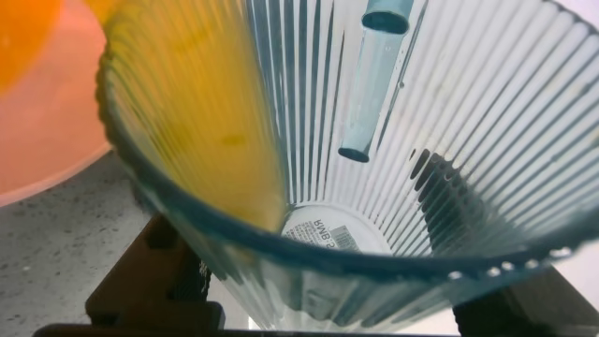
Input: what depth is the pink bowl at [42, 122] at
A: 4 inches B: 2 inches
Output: A
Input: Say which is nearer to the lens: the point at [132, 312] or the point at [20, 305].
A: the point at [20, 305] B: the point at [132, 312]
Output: B
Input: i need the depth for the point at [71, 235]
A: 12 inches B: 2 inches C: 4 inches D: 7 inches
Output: D
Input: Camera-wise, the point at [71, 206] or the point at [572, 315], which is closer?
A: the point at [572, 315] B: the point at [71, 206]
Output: A
